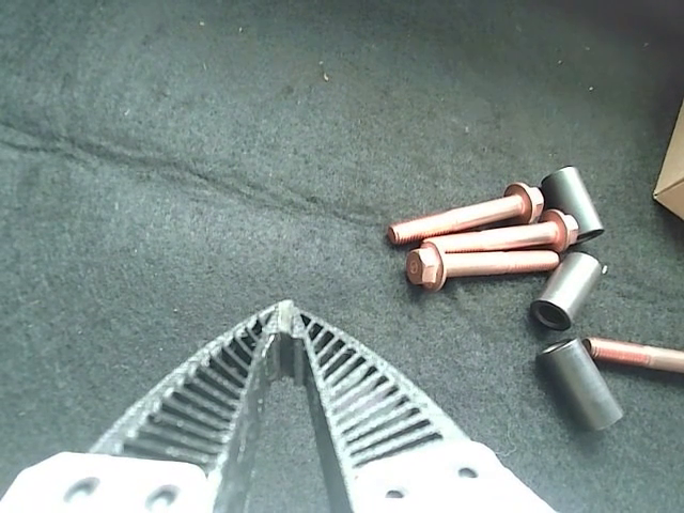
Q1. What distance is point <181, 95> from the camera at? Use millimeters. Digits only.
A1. 196

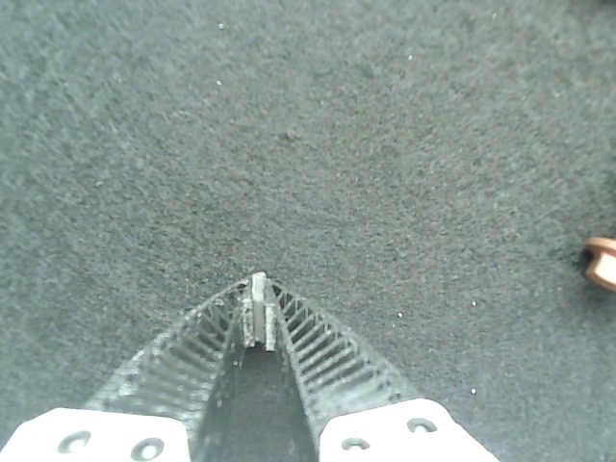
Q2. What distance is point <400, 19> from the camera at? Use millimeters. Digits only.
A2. 134

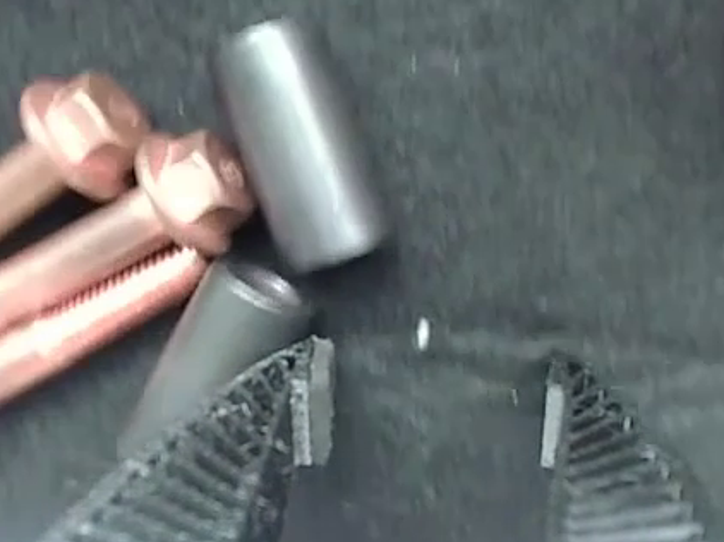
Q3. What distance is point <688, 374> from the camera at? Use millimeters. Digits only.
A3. 125

